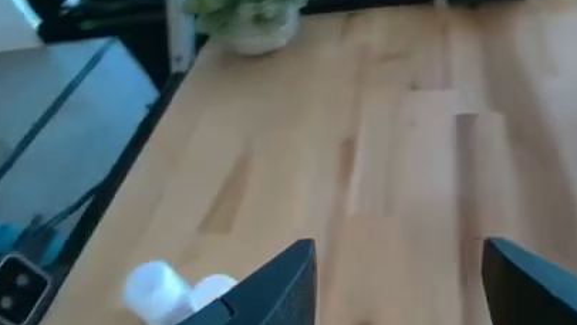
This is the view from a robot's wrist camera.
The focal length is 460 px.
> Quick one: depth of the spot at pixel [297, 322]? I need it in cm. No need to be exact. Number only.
8
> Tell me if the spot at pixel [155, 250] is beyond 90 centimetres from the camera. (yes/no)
No
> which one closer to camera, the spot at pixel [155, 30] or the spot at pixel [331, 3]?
spot at pixel [331, 3]
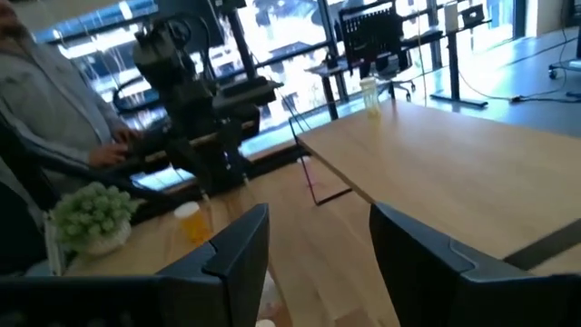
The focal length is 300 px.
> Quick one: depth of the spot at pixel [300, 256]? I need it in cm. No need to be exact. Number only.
45
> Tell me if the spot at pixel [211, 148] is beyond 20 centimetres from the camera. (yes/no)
Yes
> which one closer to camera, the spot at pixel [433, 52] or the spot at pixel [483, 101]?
spot at pixel [483, 101]
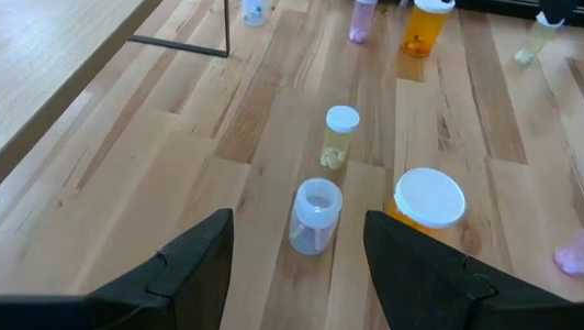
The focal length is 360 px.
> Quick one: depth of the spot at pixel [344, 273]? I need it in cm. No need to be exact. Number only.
28
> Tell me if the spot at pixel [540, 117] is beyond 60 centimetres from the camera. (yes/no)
No
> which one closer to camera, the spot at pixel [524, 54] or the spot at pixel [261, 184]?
spot at pixel [261, 184]
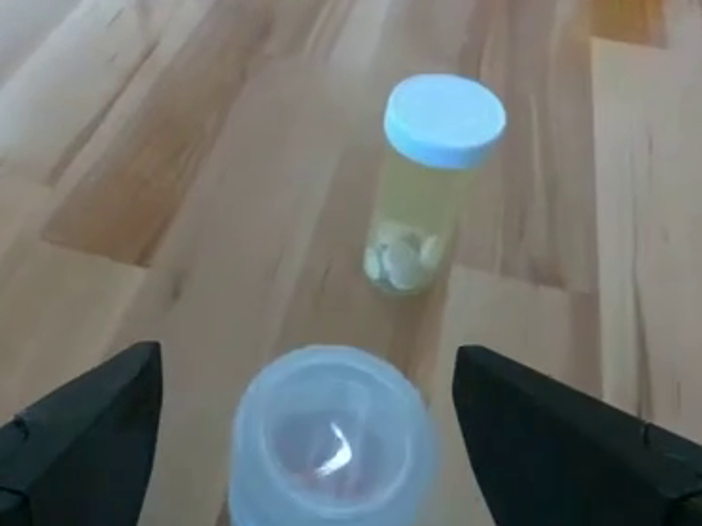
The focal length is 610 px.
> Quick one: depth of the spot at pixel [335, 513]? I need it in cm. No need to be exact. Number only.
9
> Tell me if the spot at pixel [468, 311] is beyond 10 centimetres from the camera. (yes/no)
Yes
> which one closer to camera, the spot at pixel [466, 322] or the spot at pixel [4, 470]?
spot at pixel [4, 470]
